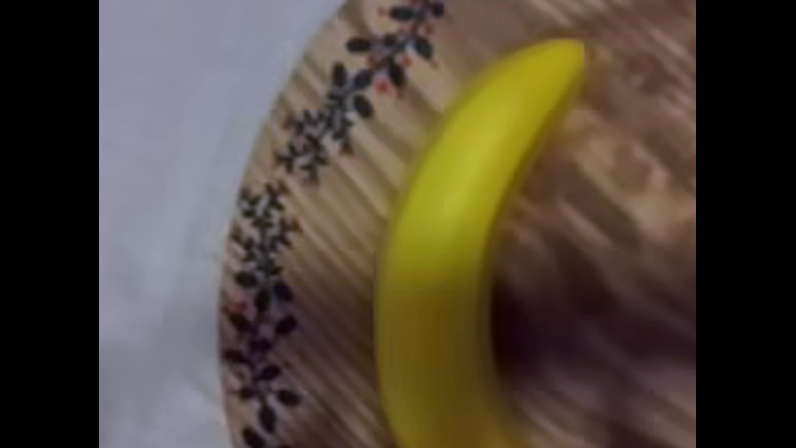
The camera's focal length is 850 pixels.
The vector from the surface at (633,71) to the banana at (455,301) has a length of 94 mm.
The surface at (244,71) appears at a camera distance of 307 mm.
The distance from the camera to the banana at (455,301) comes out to 268 mm.
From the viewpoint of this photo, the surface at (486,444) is 267 mm away.
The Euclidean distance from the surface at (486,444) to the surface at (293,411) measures 73 mm.
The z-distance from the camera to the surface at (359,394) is 292 mm.
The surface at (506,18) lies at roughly 275 mm from the camera.
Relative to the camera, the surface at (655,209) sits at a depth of 262 mm.
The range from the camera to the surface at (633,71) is 263 mm.
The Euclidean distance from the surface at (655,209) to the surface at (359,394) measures 119 mm.
